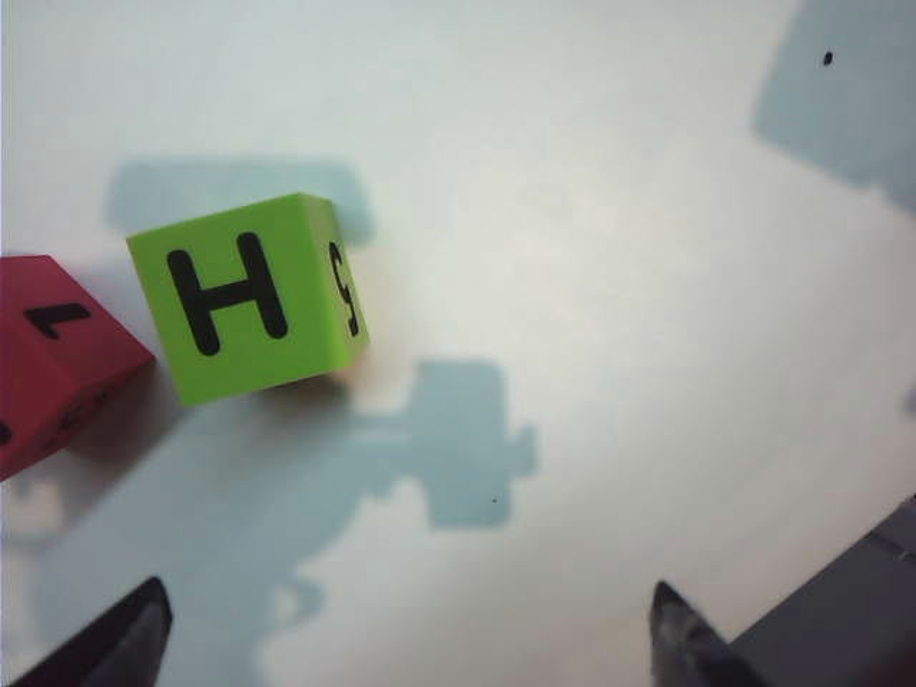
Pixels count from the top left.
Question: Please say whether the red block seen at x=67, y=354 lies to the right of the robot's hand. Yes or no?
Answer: no

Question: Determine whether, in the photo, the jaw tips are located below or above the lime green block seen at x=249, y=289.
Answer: below

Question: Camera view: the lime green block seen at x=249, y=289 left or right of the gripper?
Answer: left

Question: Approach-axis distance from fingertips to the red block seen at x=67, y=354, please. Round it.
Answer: 10 centimetres

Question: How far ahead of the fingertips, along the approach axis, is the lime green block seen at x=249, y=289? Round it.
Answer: 10 centimetres

